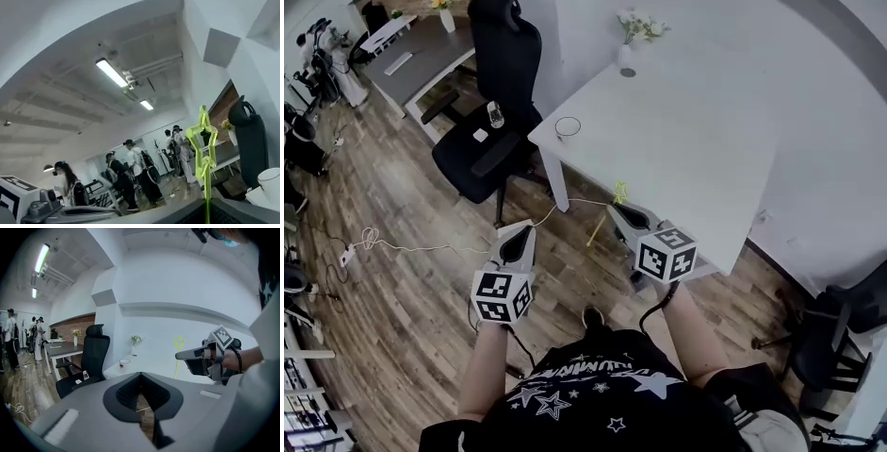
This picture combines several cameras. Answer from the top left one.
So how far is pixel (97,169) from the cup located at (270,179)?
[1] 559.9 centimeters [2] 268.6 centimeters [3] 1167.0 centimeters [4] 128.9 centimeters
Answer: [1]
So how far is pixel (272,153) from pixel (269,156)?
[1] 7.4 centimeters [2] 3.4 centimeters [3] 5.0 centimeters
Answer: [1]
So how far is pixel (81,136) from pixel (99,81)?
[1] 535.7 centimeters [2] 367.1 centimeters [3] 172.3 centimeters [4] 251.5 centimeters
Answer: [4]
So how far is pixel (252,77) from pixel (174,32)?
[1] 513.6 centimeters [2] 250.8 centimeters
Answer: [2]
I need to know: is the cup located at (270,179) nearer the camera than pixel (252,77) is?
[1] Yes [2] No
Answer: [1]
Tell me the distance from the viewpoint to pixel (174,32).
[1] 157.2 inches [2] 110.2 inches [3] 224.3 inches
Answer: [2]
